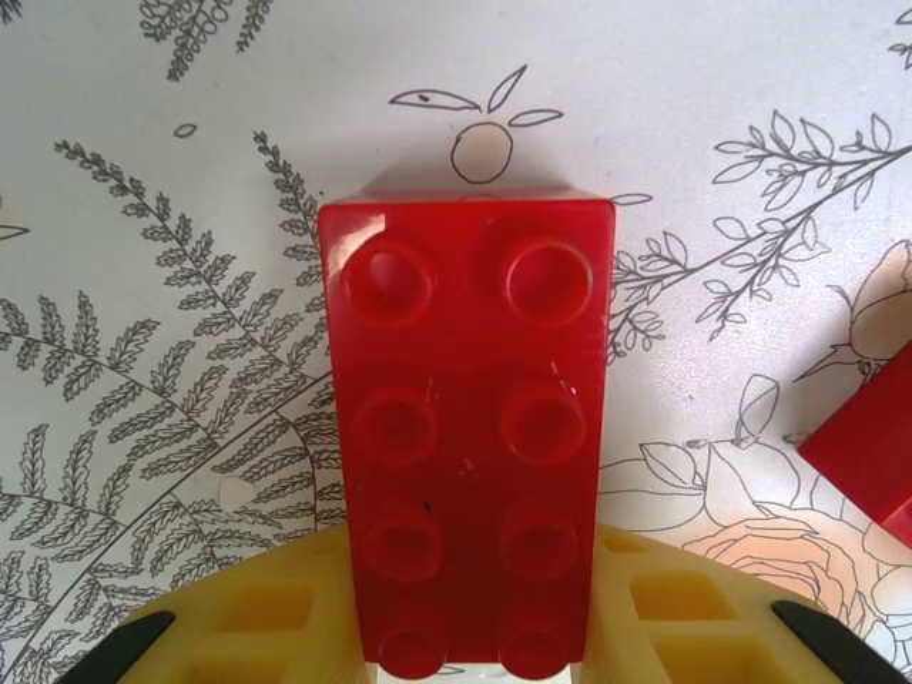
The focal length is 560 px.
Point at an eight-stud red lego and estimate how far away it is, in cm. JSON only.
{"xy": [466, 305], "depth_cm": 5.9}
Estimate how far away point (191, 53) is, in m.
0.073
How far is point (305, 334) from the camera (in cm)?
8.4
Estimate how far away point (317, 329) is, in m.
0.084
